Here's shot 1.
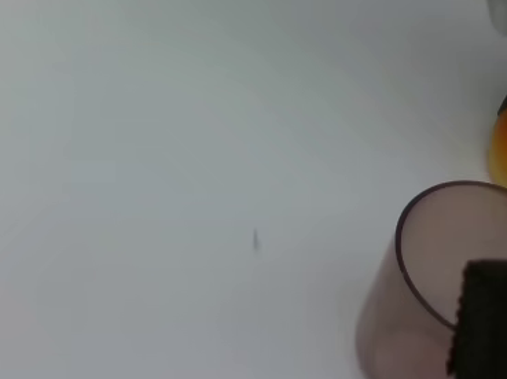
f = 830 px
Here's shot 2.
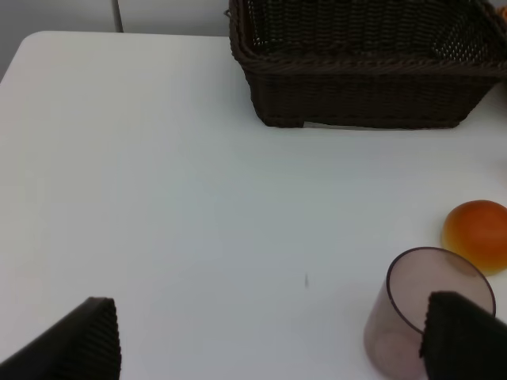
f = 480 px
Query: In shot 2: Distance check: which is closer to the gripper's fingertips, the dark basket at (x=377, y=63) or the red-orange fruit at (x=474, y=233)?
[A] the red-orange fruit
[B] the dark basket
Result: A
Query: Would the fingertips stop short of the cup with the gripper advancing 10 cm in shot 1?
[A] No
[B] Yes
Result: B
